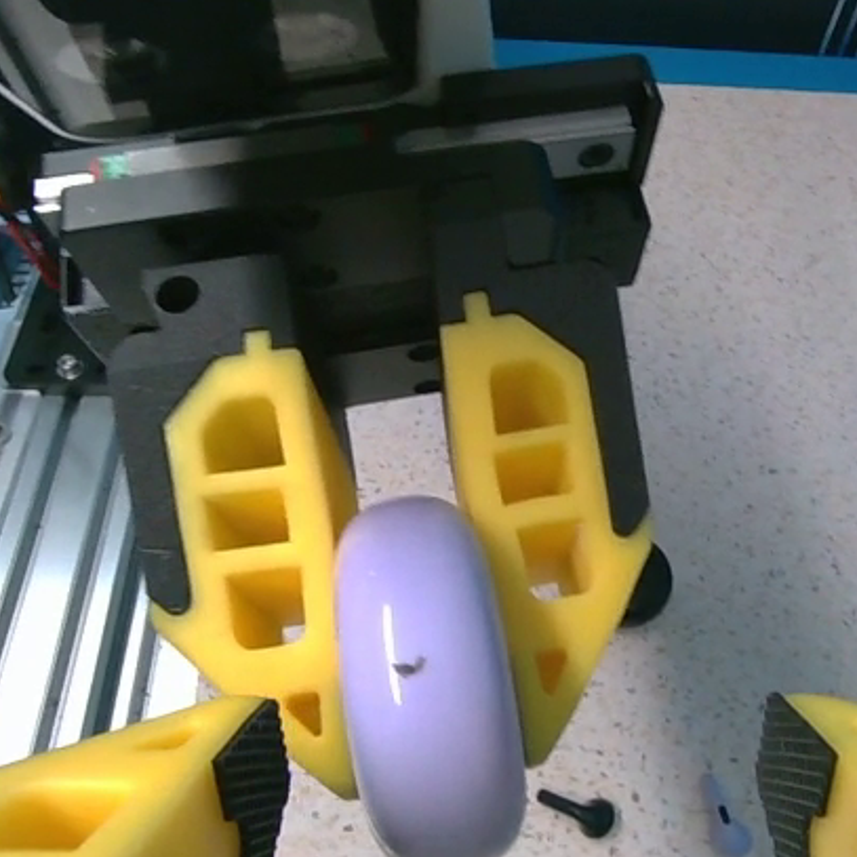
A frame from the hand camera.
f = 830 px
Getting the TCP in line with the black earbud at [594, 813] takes 3 cm right and 21 cm down.
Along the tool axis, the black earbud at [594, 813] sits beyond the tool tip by 16 cm.
